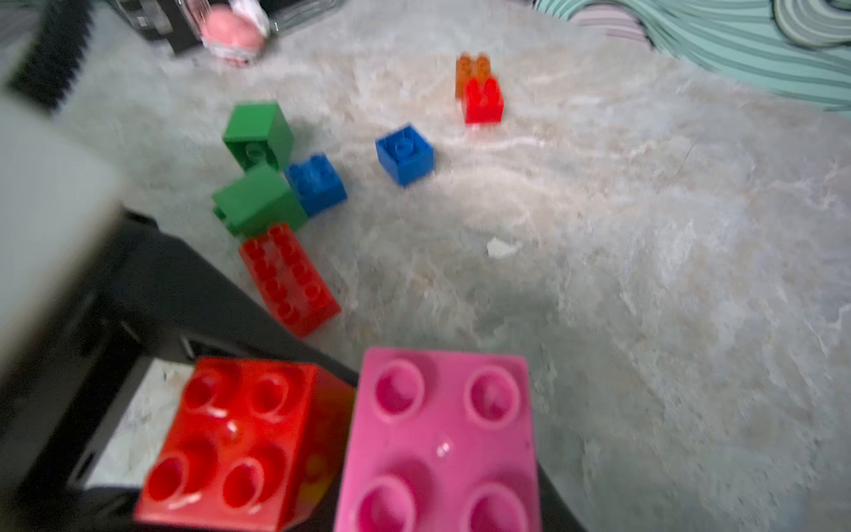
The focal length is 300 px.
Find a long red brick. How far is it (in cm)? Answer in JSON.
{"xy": [289, 280], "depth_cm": 17.8}
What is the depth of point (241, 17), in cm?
29.7
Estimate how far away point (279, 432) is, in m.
0.074
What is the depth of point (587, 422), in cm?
15.9
